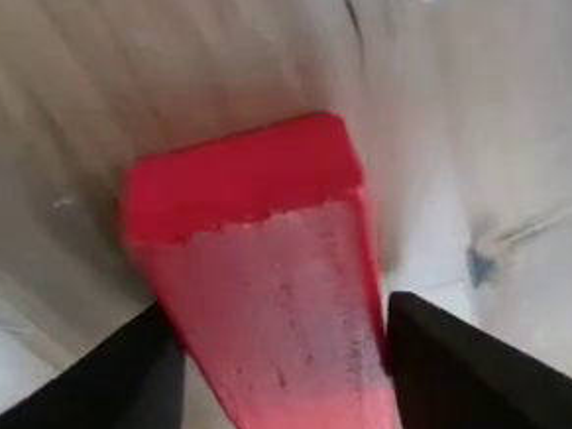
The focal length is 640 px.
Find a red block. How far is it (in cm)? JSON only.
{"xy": [260, 248], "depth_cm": 7.9}
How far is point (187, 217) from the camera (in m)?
0.077
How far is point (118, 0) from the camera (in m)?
0.067
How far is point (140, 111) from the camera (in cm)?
7.8
